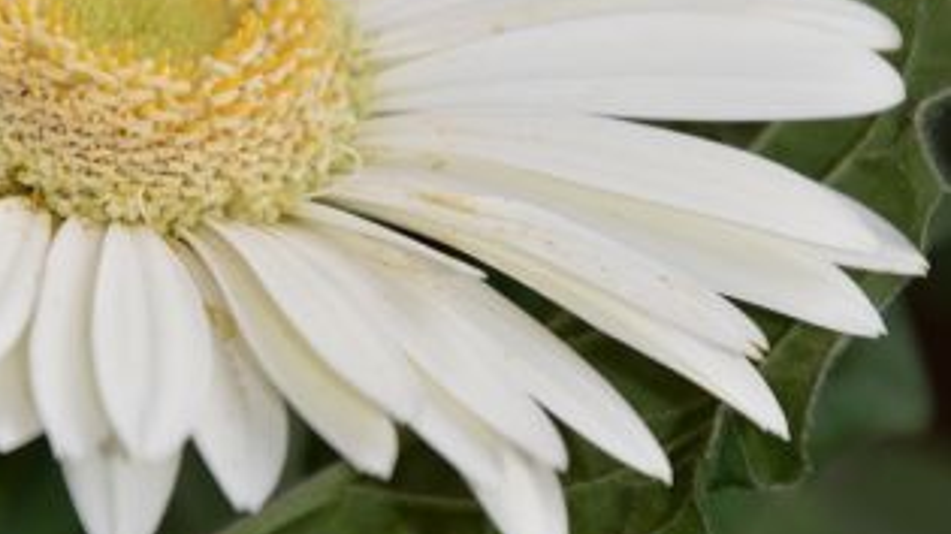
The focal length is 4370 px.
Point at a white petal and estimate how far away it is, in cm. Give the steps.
Location: (647, 176)
Endpoints: (375, 122), (919, 254)
Size in pixels = √((919 - 375)² + (254 - 122)²) = 560 px
True size ≈ 3.3 cm
Depth = focal length × true size / size in pixels = 4370 × 3.3 / 560 = 25.8 cm
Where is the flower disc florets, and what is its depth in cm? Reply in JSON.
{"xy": [116, 43], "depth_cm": 27.3}
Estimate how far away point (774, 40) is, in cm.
25.8
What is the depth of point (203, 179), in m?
0.260
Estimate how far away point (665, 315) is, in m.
0.245
